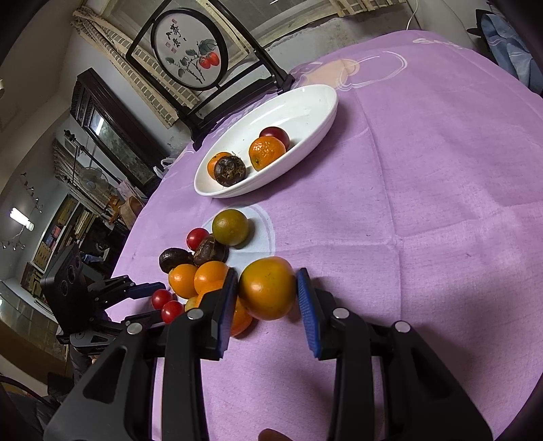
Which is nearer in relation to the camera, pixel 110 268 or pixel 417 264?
pixel 417 264

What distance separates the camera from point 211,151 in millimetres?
373

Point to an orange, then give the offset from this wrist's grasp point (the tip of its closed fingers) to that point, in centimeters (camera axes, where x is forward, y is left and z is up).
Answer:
(267,288), offset (-1.9, 0.2, 0.0)

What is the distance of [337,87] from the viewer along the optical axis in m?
0.297

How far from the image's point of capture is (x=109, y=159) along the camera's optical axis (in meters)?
1.580

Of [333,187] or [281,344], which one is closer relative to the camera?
[281,344]

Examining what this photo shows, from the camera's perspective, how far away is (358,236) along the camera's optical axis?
0.138 meters

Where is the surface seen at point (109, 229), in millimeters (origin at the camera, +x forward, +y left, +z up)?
(3142, 3067, -142)

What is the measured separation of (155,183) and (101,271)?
220.8 centimetres

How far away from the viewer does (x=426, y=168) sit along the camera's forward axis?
0.125m

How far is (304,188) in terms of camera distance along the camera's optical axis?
20.4 centimetres

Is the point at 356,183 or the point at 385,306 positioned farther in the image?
the point at 356,183

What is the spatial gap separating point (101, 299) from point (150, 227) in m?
0.268

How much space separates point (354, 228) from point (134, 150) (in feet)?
5.886

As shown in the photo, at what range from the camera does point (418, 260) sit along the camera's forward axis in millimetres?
100

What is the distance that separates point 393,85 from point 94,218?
4.573 m

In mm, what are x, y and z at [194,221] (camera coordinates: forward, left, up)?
(314, 117, 1)

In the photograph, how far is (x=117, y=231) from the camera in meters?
3.070
